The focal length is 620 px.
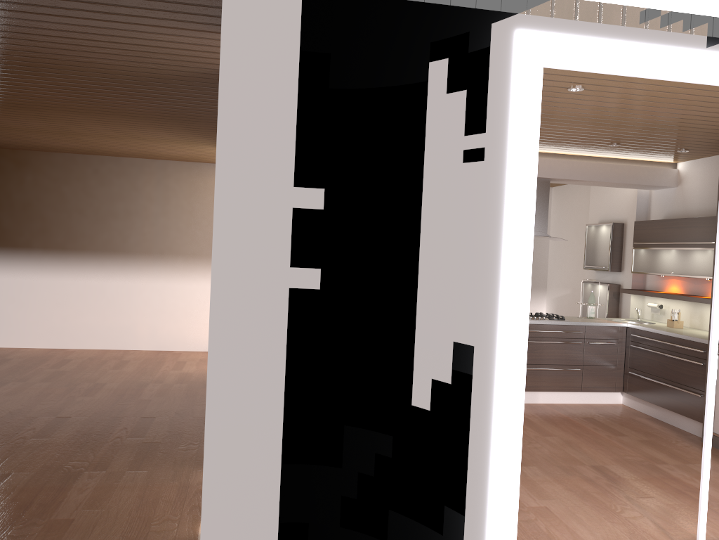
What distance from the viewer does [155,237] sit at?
8.81m

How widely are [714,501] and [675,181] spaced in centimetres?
391

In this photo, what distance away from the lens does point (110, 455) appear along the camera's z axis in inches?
176

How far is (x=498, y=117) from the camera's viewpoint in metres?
2.92

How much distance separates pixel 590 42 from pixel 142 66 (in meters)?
2.80

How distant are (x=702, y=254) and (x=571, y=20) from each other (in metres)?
4.00

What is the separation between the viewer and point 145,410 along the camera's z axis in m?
5.70

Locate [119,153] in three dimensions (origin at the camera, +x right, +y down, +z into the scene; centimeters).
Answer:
(-322, -156, 835)

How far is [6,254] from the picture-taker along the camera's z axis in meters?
8.48

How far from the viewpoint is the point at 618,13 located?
3.01m

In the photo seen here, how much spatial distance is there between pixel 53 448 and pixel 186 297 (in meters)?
4.44

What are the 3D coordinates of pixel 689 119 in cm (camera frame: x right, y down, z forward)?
(257, -117, 485)

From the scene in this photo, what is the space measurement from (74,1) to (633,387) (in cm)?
617

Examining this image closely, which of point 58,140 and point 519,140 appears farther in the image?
point 58,140

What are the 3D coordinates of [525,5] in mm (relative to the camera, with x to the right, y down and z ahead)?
(780, -1242, 2926)

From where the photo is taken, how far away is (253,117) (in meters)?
2.73

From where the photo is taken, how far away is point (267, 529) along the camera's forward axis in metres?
2.81

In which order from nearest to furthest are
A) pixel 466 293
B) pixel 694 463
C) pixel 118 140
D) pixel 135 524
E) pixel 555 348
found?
pixel 466 293 → pixel 135 524 → pixel 694 463 → pixel 555 348 → pixel 118 140

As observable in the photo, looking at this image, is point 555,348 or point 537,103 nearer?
point 537,103

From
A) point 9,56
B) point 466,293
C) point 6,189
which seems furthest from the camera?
point 6,189

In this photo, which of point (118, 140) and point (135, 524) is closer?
point (135, 524)

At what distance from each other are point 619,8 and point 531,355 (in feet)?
13.9

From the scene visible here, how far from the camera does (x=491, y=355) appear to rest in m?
2.96
